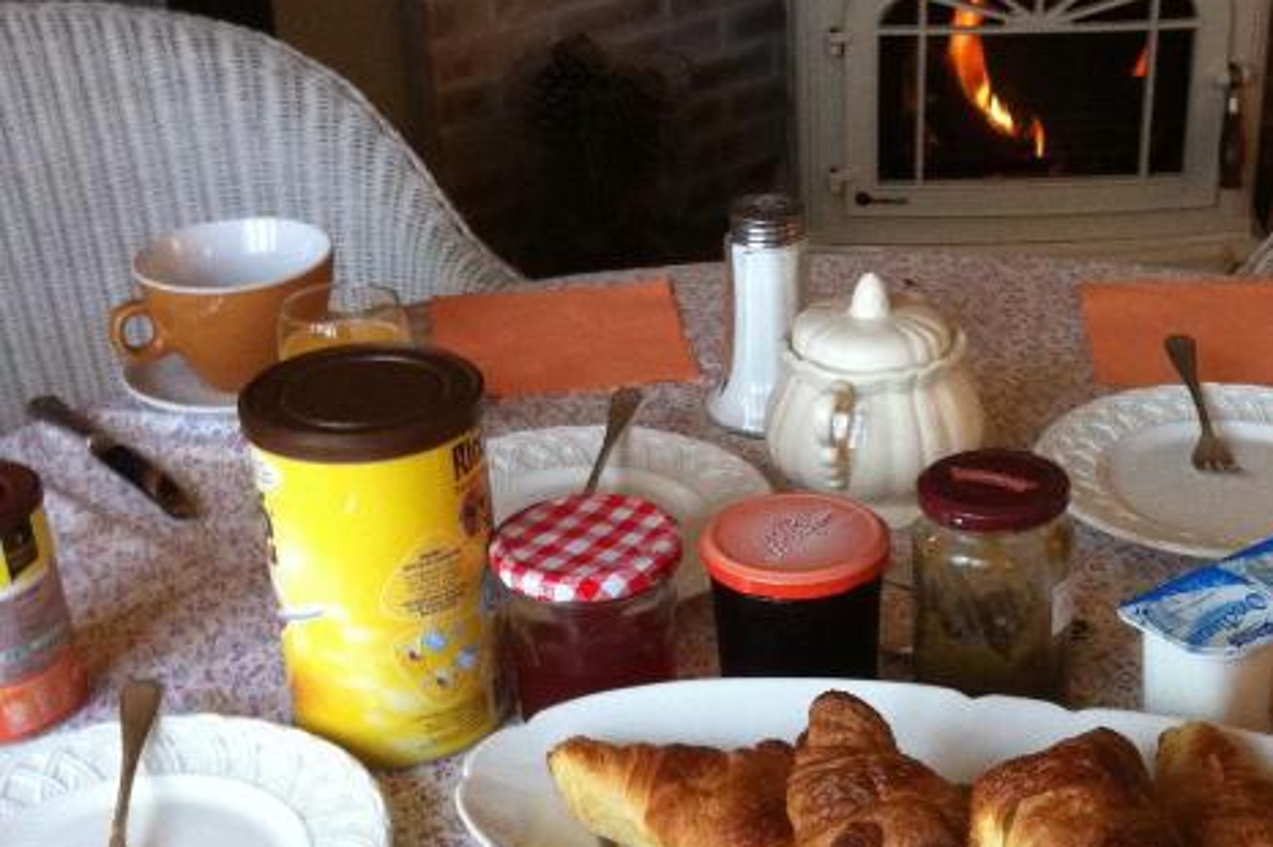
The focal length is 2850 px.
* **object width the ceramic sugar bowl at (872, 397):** 0.10m.
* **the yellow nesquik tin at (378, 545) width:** 0.09m.
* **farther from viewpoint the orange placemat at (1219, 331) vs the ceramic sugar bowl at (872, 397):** The orange placemat.
